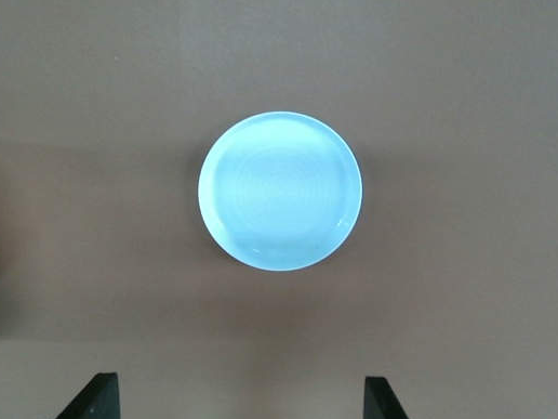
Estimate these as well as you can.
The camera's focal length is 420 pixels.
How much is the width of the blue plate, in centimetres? 18.5
